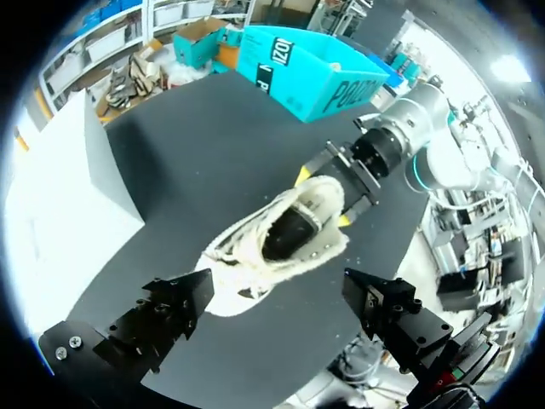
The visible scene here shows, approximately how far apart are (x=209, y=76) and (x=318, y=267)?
1.766ft

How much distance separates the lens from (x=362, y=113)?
48.6 cm

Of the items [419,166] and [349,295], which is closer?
[349,295]

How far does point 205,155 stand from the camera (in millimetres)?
283

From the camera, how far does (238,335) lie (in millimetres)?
206

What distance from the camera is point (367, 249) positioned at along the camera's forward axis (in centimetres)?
31.3

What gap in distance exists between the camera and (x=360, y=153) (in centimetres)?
24.6

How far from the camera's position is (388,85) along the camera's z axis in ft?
2.923

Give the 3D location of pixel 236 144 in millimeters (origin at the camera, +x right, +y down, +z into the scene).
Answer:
(-81, -122, 307)

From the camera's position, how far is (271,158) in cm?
31.7

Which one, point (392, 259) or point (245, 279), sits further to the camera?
point (392, 259)

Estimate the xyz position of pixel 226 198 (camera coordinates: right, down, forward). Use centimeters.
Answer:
(-8.3, -2.0, 26.9)

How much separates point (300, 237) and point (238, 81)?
1.435 feet

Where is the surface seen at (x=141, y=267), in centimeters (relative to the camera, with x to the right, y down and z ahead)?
(-20.2, 8.3, 19.4)

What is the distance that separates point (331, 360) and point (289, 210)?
0.892 ft

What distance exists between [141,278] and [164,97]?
1.301 feet

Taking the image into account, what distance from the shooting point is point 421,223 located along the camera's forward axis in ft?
4.611

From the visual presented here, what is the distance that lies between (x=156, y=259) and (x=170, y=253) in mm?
26

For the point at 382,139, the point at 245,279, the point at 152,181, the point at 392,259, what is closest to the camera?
the point at 245,279

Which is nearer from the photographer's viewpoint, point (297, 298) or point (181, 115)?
point (297, 298)

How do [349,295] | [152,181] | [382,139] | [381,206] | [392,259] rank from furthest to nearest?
[381,206]
[392,259]
[152,181]
[382,139]
[349,295]

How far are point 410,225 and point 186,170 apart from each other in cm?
51.5

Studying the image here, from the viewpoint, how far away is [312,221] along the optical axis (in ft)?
0.679
